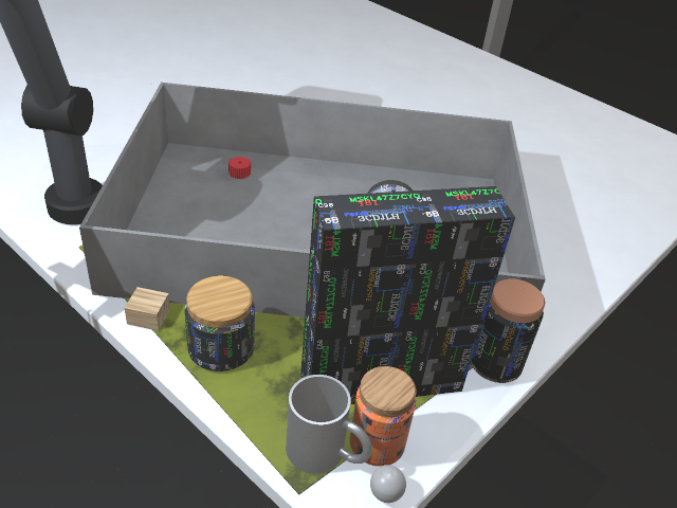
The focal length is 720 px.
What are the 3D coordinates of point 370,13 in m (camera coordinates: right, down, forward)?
(0.082, -0.611, 1.828)

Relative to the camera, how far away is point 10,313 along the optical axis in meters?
2.10

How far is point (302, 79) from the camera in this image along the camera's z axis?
1527mm

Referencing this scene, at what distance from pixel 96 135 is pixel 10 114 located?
178 millimetres

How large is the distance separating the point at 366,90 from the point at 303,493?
0.95m

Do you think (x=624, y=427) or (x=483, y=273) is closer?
(x=483, y=273)

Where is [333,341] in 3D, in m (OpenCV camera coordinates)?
(-0.005, 0.098, 0.806)

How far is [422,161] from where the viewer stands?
1282 mm

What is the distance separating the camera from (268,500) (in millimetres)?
1718

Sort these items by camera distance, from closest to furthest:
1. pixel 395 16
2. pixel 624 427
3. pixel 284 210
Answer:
pixel 284 210
pixel 395 16
pixel 624 427

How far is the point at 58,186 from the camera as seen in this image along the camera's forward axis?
1.08m

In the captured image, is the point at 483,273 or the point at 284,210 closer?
the point at 483,273

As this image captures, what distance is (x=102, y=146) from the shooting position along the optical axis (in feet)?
4.19

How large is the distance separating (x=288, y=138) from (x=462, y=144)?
30.6 centimetres

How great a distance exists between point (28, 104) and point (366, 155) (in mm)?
560

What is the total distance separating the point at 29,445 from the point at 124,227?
960 mm

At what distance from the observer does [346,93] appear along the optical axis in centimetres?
149.8

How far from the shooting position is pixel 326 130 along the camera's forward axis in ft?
4.12

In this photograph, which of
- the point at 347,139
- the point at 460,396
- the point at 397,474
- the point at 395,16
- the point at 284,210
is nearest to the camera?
the point at 397,474

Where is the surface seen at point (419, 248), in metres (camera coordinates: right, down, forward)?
(0.083, -0.006, 0.738)

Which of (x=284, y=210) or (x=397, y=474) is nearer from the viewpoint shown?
(x=397, y=474)

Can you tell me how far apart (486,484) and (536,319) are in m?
1.06

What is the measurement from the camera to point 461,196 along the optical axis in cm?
75.7
